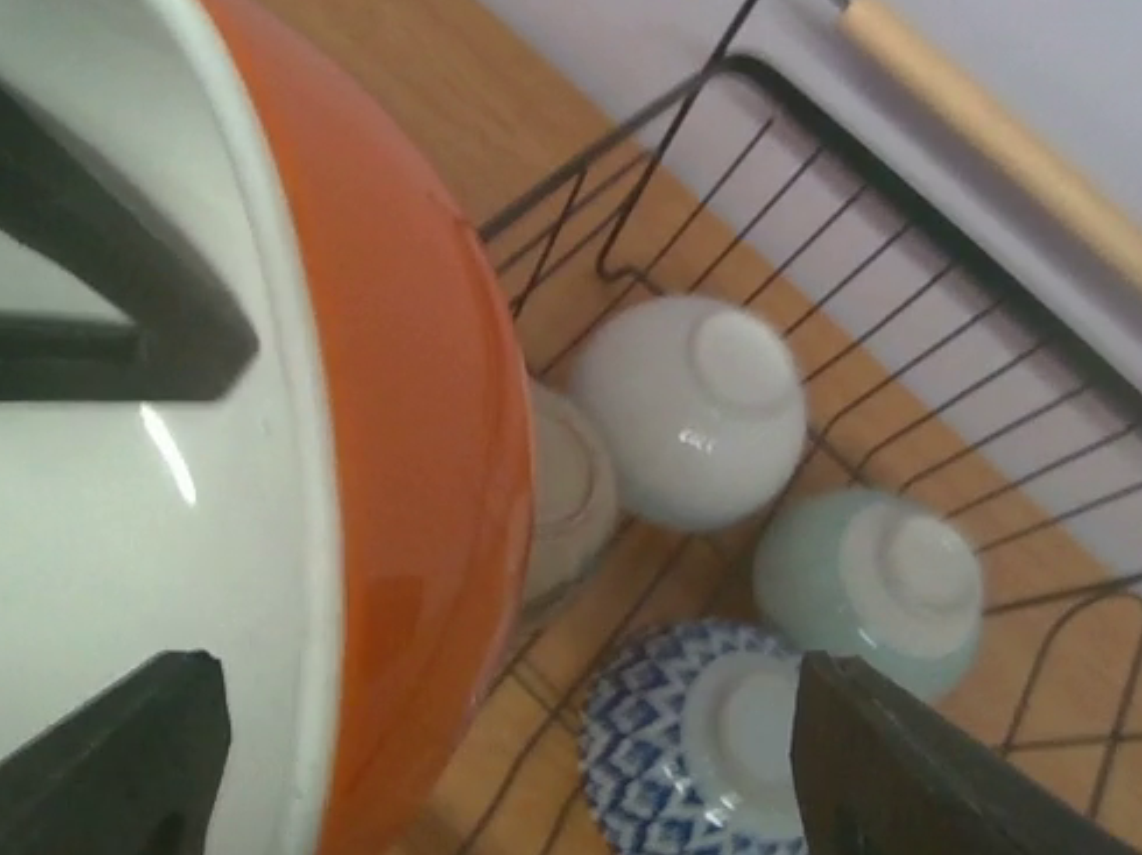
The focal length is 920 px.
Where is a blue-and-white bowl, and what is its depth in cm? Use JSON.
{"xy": [686, 739], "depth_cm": 34.0}
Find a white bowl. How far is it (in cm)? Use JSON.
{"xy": [686, 383], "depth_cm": 40.0}
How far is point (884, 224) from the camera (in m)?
0.518
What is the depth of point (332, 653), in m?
0.066
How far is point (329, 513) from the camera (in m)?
0.066
